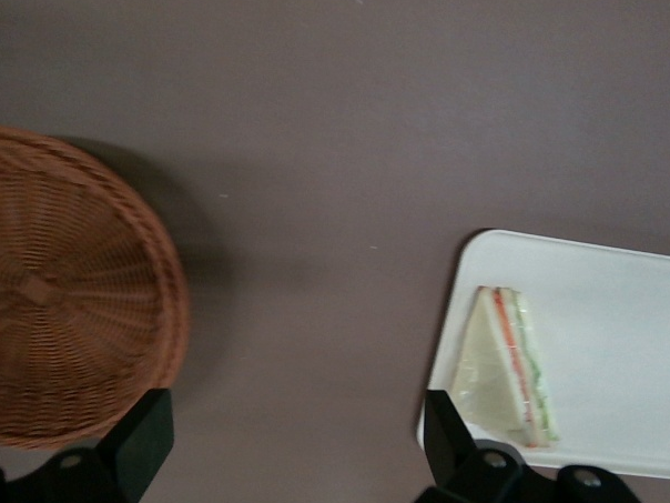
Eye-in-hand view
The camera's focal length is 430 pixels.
A string stretched from the sandwich at pixel (508, 364) to the cream tray at pixel (613, 308) would measure 0.146 m.
The distance from the camera to the spot at (443, 419) is 0.124 m.
The reddish-brown woven basket at pixel (66, 308) appears at a camera distance of 0.403 m.
The 3D distance between the reddish-brown woven basket at pixel (66, 308) and the spot at (443, 419) comes to 0.400 m.
The estimated distance from the spot at (455, 54) to the spot at (520, 394) is 0.312 m.
The distance from the spot at (470, 210) to the spot at (485, 350) is 0.145 m.
Measured point to point, the spot at (602, 168) and the spot at (446, 177) are 0.154 m apart.
